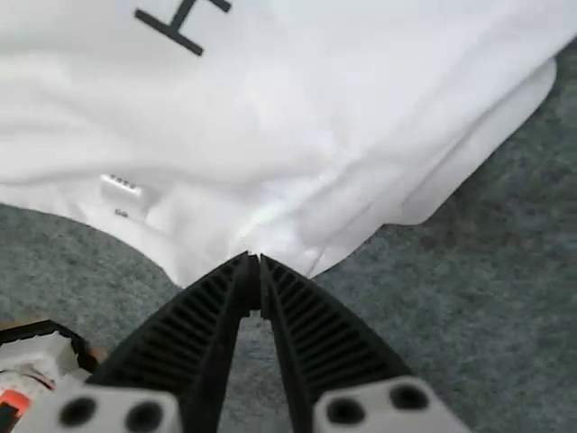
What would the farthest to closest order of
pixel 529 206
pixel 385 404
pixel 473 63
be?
pixel 529 206 > pixel 473 63 > pixel 385 404

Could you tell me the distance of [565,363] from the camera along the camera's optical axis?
0.18 meters

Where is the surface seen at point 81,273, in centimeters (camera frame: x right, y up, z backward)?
(-9.7, -3.0, -19.8)

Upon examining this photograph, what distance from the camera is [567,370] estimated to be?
0.602ft

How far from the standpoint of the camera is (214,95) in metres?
0.13

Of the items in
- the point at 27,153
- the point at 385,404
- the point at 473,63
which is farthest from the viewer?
the point at 27,153

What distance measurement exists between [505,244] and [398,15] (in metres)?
0.09

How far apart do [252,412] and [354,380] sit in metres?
0.19

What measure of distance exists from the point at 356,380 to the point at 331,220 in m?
0.07

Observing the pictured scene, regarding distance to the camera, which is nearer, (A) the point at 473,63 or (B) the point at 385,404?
(B) the point at 385,404

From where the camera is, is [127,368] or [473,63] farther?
[473,63]

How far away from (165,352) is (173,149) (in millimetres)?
78

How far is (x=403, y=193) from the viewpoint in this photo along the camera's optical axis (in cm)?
14.0

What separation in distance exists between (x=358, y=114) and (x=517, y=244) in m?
0.08

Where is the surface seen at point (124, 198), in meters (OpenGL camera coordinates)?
(-0.064, 0.005, -0.165)

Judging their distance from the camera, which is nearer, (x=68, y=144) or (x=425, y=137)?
(x=425, y=137)

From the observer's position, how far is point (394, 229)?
0.505 feet

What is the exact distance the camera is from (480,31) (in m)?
0.11

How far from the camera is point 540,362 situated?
0.18m

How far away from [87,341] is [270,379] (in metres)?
0.10

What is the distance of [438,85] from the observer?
12.1 centimetres

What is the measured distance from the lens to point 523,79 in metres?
0.12

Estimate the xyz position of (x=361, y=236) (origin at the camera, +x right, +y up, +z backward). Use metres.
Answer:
(0.029, -0.010, -0.154)
